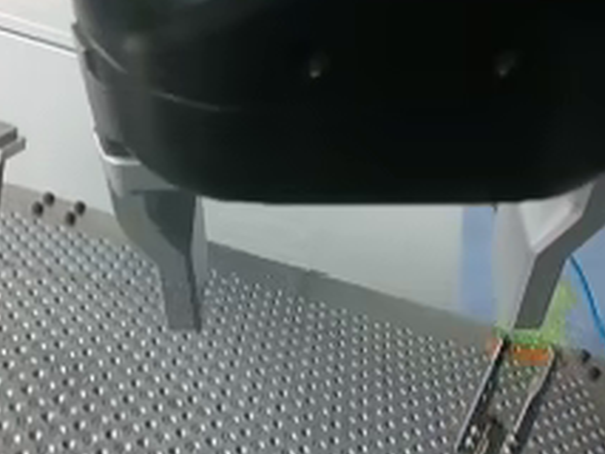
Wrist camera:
Operator: What's the range from the camera to the clip post at <481, 449> (millimeters)? Leave out the unit.
Robot: 419
Operator: What's the range from the camera to the point at <166, 370> (millimeters)? Leave out the unit.
Robot: 608
Operator: What's the range from the camera to the point at <24, 9> (millimeters)? Leave out the unit.
Robot: 1221
Operator: What's the range from the camera to the point at <322, 387> (millimeters)? Leave out the unit.
Robot: 654
